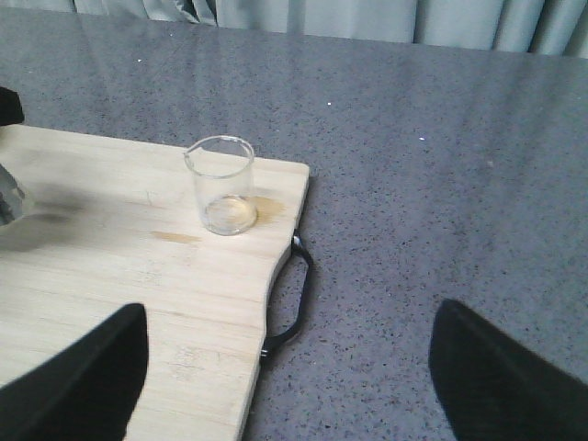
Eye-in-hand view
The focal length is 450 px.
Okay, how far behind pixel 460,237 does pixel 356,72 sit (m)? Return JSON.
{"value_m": 0.216}

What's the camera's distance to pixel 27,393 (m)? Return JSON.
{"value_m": 0.073}

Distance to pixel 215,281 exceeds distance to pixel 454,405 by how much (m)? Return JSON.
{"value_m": 0.218}

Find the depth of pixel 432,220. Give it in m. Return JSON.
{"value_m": 0.388}

